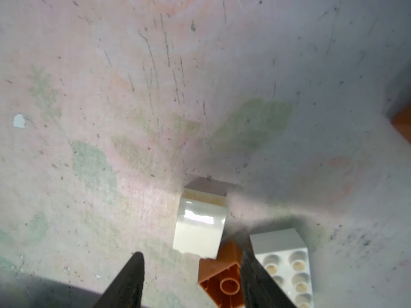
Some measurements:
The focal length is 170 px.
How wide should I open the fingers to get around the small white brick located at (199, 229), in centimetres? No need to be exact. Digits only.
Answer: 3
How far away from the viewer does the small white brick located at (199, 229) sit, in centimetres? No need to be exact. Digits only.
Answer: 12
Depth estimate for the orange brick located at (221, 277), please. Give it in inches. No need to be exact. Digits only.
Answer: 5
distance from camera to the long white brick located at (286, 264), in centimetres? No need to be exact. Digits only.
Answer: 11
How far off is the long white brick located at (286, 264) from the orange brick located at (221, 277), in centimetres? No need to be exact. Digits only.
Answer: 4
